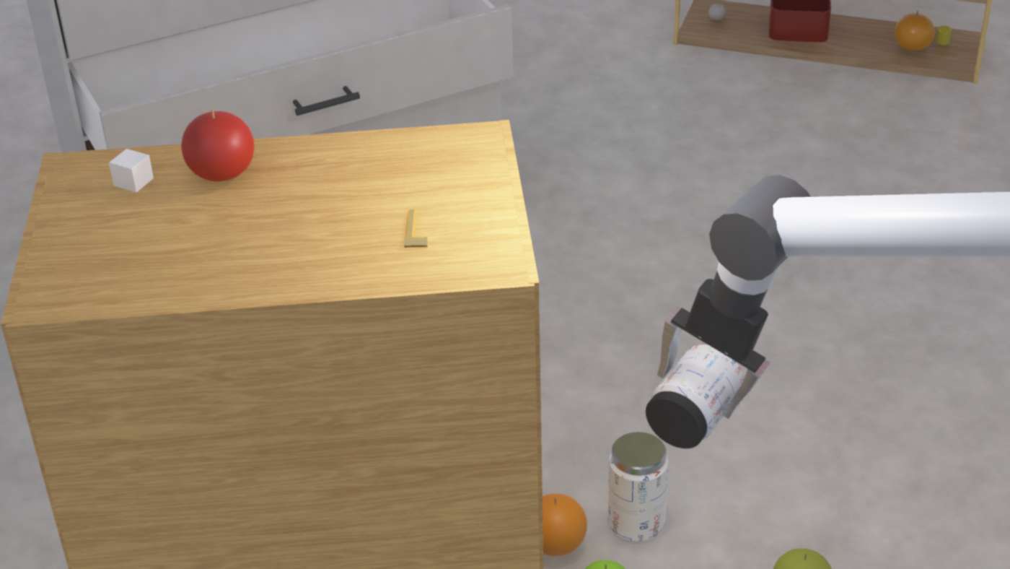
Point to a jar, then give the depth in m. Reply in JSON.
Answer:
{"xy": [693, 396], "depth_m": 1.792}

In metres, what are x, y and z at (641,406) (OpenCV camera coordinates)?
(0.202, 0.181, 2.371)

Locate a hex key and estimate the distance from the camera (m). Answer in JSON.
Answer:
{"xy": [411, 232], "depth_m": 1.572}

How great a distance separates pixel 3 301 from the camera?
2616 millimetres

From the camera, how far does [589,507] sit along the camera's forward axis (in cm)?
220.8

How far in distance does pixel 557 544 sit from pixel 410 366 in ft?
2.025

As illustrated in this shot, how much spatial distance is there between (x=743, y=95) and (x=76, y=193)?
1.697 meters

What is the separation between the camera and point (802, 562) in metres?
2.022

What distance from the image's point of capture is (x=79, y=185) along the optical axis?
5.479ft

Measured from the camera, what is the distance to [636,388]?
2.403m

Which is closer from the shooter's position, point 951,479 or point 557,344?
point 951,479

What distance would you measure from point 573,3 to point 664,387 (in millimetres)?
1730

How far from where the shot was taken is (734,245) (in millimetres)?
1619

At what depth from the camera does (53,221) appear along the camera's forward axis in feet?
5.314

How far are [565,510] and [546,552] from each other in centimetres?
6.1

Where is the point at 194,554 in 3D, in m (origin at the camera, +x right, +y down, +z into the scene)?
(-0.327, 0.284, 1.686)

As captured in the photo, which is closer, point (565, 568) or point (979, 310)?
point (565, 568)

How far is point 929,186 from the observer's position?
2.810 m
